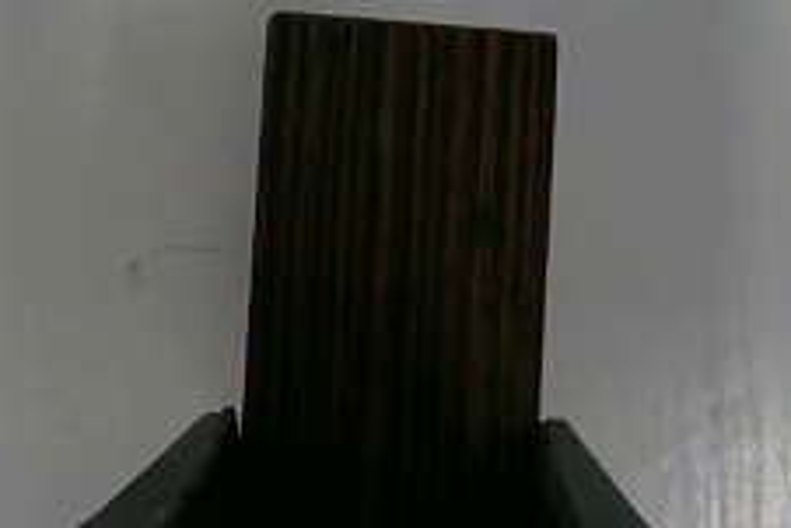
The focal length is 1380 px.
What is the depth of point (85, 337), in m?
0.231
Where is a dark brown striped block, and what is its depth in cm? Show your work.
Pixel: (393, 361)
Endpoints: (248, 309), (542, 325)
Apparent size = sqrt((542 - 248)^2 + (325 - 309)^2) = 294 px
Real size ≈ 2.9 cm
Depth = focal length * real size / apparent size = 1380 * 2.9 / 294 = 13.6 cm
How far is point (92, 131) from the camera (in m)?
0.230
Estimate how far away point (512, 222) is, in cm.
13.9
